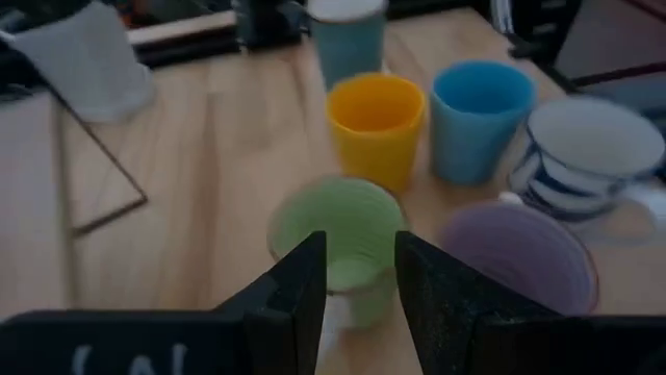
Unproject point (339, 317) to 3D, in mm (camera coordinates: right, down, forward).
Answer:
(3, 79, 210)

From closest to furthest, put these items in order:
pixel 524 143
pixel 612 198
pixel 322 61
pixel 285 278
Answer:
pixel 285 278
pixel 612 198
pixel 524 143
pixel 322 61

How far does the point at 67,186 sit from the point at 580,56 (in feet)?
8.431

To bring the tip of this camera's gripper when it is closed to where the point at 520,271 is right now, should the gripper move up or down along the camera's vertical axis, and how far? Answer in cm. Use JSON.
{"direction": "down", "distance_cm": 3.6}

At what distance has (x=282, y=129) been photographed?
0.440 metres

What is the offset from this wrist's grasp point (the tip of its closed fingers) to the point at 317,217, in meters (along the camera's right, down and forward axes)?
(-0.023, 0.000, 0.132)

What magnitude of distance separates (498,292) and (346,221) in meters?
0.185

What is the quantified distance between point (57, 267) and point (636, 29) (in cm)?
305.0

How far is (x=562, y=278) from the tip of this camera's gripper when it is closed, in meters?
0.153

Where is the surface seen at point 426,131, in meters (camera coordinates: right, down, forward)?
(0.110, -0.072, 0.407)

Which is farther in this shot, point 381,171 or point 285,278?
point 381,171

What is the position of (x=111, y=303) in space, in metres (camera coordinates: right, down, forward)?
(-0.205, 0.103, 0.307)

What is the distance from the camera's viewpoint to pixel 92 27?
0.417 metres

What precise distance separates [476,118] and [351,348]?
20.8 centimetres

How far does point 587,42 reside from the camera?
6.901 feet

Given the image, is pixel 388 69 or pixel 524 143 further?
pixel 388 69

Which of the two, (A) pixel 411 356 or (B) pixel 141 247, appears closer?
(A) pixel 411 356

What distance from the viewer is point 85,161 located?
44.3 cm

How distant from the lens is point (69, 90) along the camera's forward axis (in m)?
0.452

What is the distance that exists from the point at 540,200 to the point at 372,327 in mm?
161

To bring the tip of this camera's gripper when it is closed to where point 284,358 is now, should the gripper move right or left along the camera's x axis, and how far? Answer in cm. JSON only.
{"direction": "left", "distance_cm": 1.8}

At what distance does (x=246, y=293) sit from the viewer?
0.217 feet

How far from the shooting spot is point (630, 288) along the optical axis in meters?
0.267

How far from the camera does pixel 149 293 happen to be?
0.310 m

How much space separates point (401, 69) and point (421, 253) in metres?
0.466

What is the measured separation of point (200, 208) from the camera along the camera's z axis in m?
0.369

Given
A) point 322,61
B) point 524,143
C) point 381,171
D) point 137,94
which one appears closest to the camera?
point 524,143
